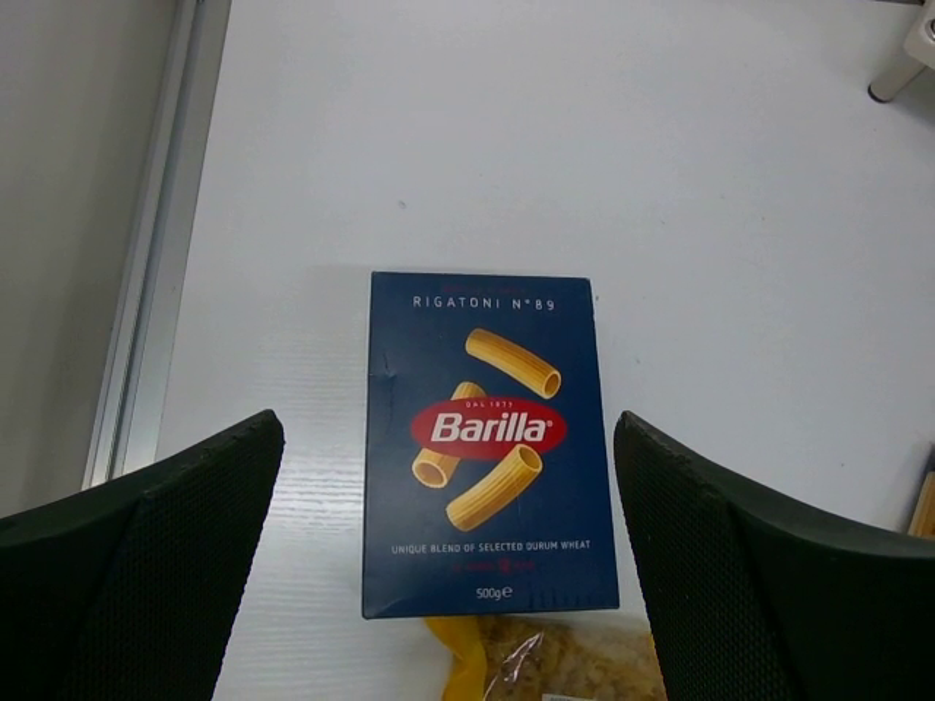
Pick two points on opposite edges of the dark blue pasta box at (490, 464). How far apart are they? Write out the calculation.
Actual size: about 18.8 cm
Endpoints: (490, 276), (490, 612)
Size in the image = 612 - 276 = 336 px
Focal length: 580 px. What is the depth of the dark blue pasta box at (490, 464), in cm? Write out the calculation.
Depth = focal length * actual size / size in the image = 580 * 18.8 / 336 = 32.5 cm
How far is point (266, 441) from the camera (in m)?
0.136
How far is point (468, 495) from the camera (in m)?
0.307
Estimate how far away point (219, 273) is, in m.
0.408
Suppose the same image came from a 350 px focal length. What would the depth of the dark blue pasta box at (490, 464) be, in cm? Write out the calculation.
Depth = focal length * actual size / size in the image = 350 * 18.8 / 336 = 19.6 cm
